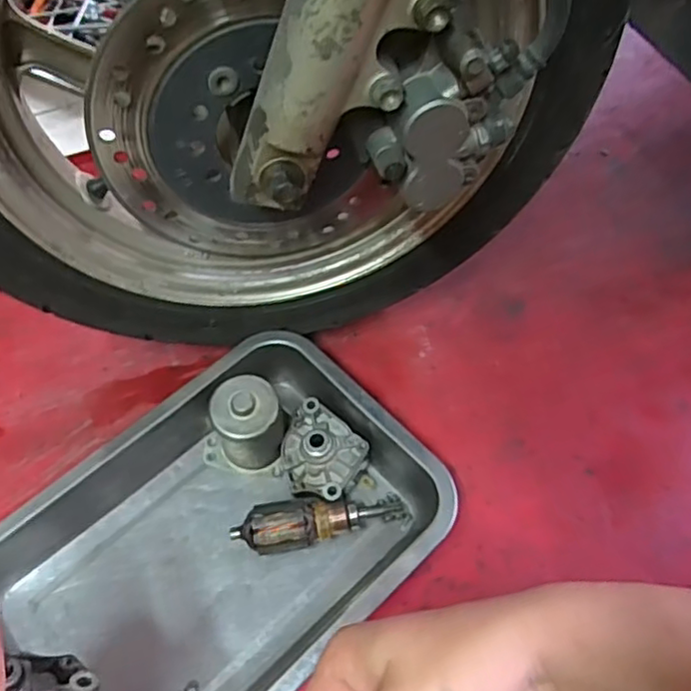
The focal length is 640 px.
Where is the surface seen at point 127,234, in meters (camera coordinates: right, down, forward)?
(-0.149, -0.076, 0.439)

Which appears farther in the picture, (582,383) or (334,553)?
(582,383)

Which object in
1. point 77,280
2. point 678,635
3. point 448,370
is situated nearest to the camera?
point 678,635

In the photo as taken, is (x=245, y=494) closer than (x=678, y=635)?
No

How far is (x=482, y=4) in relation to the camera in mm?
370

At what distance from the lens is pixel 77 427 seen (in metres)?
0.519

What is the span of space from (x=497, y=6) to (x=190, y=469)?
0.376 m

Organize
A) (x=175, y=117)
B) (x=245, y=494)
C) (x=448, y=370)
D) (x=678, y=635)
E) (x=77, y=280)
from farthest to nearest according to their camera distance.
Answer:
1. (x=448, y=370)
2. (x=245, y=494)
3. (x=77, y=280)
4. (x=175, y=117)
5. (x=678, y=635)

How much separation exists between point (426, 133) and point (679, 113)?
0.495m

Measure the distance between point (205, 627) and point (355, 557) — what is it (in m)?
0.112

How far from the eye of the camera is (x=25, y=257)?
15.96 inches

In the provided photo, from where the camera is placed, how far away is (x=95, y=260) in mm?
428

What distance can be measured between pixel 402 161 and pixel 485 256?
0.911ft

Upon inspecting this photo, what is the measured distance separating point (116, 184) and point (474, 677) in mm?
300

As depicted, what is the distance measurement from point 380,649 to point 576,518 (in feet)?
0.829

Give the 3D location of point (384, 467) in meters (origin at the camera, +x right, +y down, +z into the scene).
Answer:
(0.030, 0.092, 0.485)

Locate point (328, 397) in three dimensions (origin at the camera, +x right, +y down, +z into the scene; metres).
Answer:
(-0.014, 0.042, 0.515)

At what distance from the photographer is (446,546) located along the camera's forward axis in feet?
1.526

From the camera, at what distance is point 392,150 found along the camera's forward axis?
1.061 feet

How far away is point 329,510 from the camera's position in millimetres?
449

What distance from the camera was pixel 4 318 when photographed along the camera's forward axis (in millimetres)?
569

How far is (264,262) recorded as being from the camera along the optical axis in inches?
19.09

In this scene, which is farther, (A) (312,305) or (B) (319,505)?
(A) (312,305)
